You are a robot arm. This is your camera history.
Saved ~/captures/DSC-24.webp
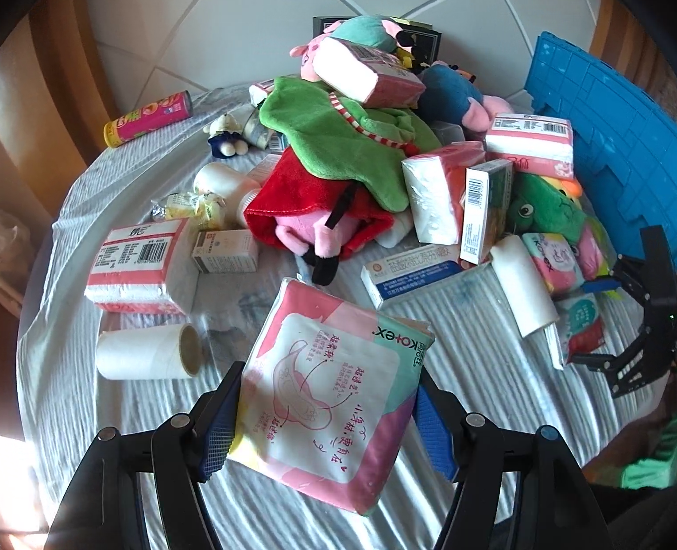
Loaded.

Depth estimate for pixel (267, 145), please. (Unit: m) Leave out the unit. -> 0.369
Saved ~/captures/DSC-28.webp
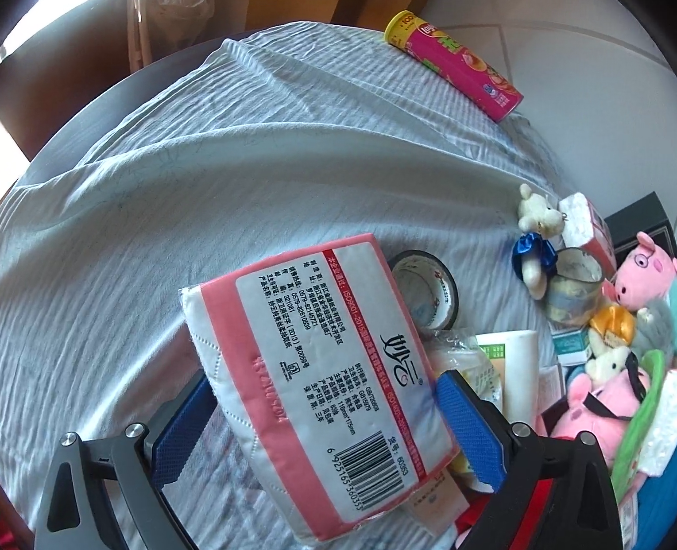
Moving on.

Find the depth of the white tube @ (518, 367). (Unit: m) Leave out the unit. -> 0.124
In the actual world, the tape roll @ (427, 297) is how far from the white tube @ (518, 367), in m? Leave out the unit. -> 0.073
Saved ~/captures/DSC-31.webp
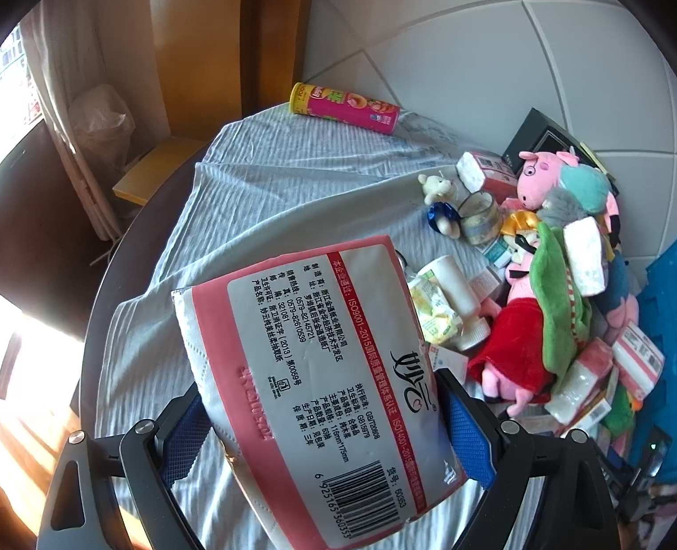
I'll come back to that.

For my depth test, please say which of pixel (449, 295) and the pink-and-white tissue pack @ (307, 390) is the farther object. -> pixel (449, 295)
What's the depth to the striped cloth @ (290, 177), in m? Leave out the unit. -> 0.387
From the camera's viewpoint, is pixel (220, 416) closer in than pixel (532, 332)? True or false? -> true
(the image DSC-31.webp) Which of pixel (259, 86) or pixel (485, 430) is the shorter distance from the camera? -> pixel (485, 430)
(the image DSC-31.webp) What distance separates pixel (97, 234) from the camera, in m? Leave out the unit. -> 1.005
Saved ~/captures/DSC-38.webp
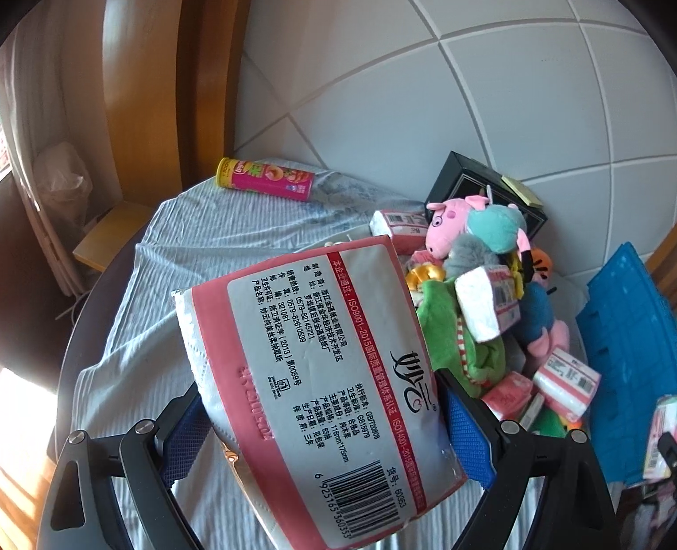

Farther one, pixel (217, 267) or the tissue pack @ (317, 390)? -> pixel (217, 267)
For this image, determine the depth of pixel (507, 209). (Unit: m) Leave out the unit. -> 0.401
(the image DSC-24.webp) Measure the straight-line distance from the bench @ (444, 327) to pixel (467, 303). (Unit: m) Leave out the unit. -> 0.040
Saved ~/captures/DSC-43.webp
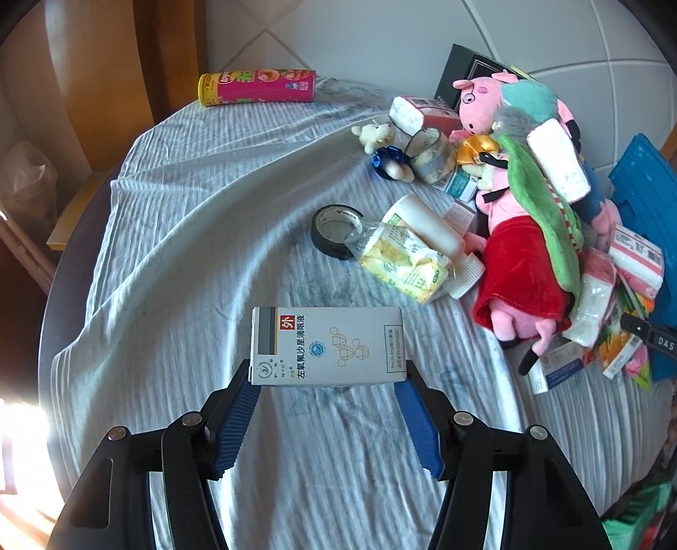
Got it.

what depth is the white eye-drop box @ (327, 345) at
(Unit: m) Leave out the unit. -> 0.099
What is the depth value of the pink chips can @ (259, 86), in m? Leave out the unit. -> 0.382
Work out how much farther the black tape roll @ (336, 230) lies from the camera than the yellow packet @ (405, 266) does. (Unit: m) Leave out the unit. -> 0.043
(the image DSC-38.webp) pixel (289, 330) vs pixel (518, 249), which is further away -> pixel (518, 249)
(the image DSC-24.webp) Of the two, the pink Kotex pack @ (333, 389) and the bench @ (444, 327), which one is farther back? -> bench
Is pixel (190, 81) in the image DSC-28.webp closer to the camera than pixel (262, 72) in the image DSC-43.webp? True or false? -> true
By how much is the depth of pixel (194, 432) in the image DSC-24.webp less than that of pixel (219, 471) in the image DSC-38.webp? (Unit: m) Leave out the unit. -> 0.176
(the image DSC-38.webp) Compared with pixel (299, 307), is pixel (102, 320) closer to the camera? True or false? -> false
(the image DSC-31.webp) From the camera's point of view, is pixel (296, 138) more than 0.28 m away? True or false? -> true
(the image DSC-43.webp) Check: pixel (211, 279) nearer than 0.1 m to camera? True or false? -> false
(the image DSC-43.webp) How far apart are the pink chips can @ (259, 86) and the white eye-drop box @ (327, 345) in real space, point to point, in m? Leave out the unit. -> 0.475
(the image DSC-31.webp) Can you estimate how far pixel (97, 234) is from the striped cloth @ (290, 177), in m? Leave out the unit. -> 1.344
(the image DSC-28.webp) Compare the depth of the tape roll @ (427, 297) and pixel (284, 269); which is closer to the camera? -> pixel (284, 269)
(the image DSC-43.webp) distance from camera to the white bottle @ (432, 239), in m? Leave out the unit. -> 0.232
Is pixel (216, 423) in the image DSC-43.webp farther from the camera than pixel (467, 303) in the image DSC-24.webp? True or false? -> false
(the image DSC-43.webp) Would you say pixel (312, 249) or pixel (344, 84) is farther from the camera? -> pixel (344, 84)
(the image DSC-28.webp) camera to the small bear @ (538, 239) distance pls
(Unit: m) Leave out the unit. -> 0.190
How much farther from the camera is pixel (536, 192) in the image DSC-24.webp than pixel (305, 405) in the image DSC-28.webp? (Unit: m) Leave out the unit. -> 0.176
